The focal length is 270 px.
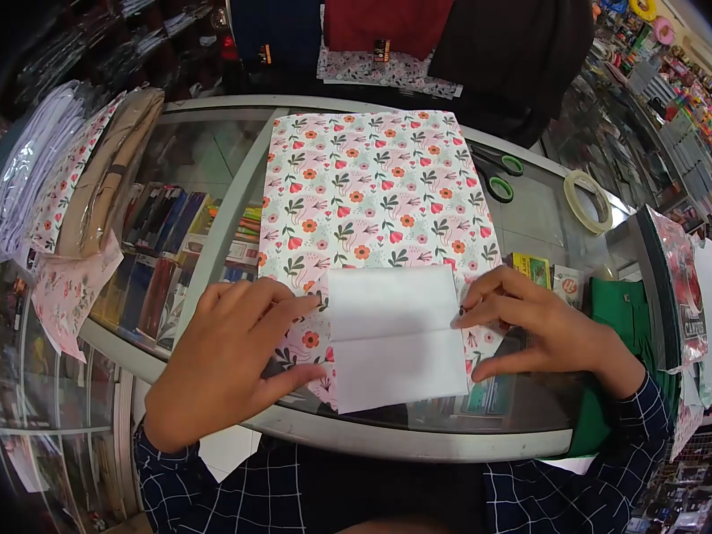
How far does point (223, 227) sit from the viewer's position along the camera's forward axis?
0.247 meters

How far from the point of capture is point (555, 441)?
0.569 feet

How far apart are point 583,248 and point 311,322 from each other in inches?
72.82

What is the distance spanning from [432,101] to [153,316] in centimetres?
192.2

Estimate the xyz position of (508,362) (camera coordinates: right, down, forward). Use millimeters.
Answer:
(121, 76, 185)

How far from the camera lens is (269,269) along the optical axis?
22.9cm

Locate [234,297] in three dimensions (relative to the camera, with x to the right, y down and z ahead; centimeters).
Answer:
(-8.2, 2.0, 17.0)

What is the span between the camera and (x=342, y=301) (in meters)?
0.222

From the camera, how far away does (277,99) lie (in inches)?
12.35

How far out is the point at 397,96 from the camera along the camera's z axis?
147.3 cm

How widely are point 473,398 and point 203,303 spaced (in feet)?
1.332

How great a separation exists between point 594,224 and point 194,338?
0.455 meters

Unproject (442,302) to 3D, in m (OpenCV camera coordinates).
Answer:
(0.073, 0.030, 0.223)

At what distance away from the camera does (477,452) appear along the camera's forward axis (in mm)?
177

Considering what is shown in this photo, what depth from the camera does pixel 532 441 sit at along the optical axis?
0.176m

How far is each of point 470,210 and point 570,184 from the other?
186mm

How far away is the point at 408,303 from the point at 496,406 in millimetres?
314

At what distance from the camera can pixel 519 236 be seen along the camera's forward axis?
5.028 ft
